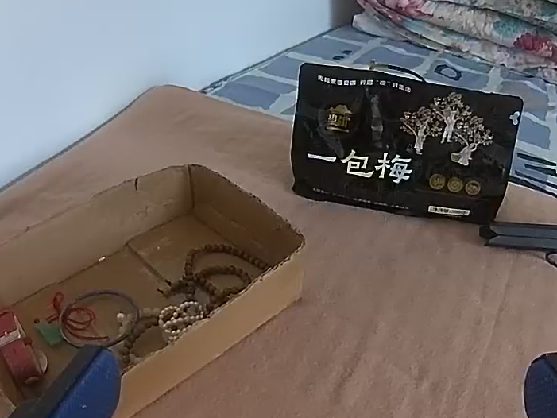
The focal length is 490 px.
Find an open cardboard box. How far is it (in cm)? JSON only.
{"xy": [271, 283], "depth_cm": 36.4}
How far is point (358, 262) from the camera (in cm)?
47.1
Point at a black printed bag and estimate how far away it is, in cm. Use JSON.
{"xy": [406, 148], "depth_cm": 51.2}
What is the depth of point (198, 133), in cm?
65.1
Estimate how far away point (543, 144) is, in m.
0.78
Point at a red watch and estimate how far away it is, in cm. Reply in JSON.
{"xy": [13, 342], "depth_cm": 27.8}
